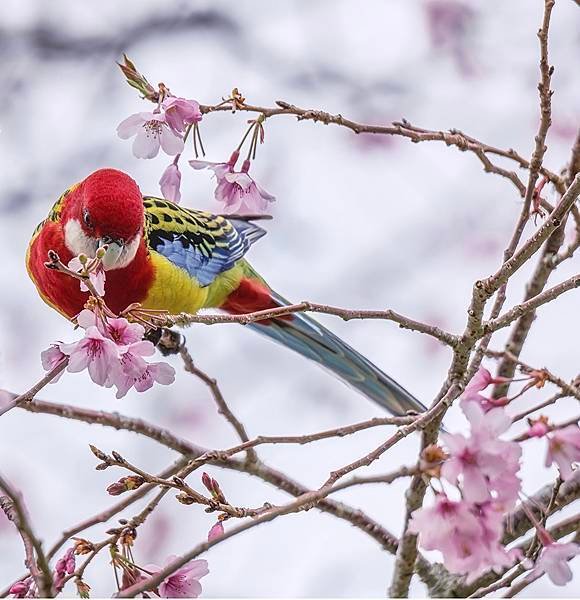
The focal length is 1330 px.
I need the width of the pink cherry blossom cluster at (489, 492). 6.6 cm
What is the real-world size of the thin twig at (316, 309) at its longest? 17.3 cm
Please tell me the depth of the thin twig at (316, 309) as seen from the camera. 78.8 cm
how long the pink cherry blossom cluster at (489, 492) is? 10.5 cm
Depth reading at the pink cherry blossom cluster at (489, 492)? 69.6 cm
